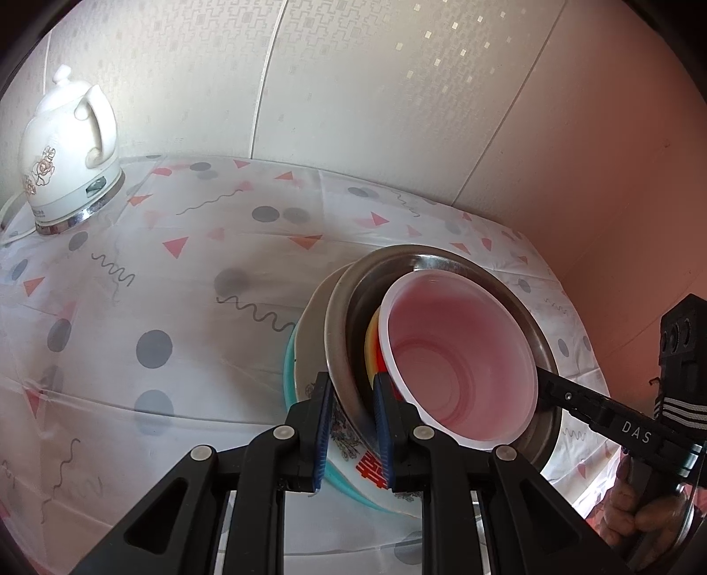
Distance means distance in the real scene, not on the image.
Q1. Measure how far the spot at (357, 373) and the spot at (167, 439) are from each other. Use a full sentence.
A1. Measured in 3D, the distance from the spot at (357, 373) to the spot at (167, 439) is 12.6 cm.

Q2. Measure how far the spot at (327, 398) and the spot at (560, 389) are from each other. Use a full sentence.
A2. Measured in 3D, the distance from the spot at (327, 398) to the spot at (560, 389) is 14.8 cm.

Q3. Measure how far the spot at (326, 84) and the spot at (546, 279) are from each other. Use a full sentence.
A3. Measured in 3D, the distance from the spot at (326, 84) to the spot at (546, 279) is 48.7 cm.

Q4. Please tell me the depth of the spot at (546, 279) as seen from the camera. Use a full sentence.
A4. In camera coordinates, the spot at (546, 279) has a depth of 40.6 cm.

